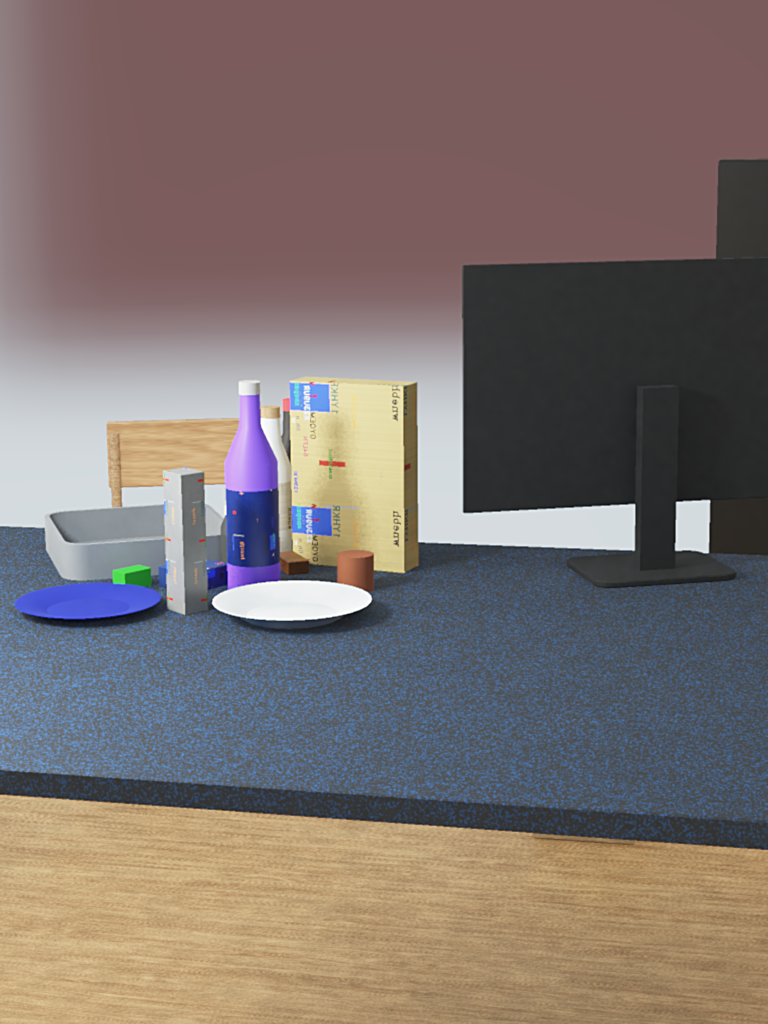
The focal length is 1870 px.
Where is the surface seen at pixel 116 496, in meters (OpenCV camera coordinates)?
(-0.711, -0.041, 4.961)

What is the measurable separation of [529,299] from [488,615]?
0.46 metres

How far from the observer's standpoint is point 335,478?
9.200 ft

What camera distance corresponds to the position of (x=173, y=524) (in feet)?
8.35

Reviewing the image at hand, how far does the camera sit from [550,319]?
2.67 m

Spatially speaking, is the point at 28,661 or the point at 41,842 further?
the point at 41,842

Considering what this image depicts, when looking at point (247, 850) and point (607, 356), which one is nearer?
point (607, 356)

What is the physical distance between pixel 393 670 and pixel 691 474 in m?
0.70

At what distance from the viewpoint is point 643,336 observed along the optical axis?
2.70 m

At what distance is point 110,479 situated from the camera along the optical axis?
4.96 meters

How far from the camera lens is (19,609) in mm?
2531

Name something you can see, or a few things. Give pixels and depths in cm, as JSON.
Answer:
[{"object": "bin", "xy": [112, 530], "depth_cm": 302.5}]

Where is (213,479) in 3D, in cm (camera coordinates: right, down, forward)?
(-45.7, -8.7, 499.8)

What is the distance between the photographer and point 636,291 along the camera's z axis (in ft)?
8.82

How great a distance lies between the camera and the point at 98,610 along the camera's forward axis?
2.57 m

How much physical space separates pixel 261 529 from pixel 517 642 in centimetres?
44.9

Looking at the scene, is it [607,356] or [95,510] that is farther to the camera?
[95,510]

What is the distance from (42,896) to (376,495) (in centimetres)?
164.1
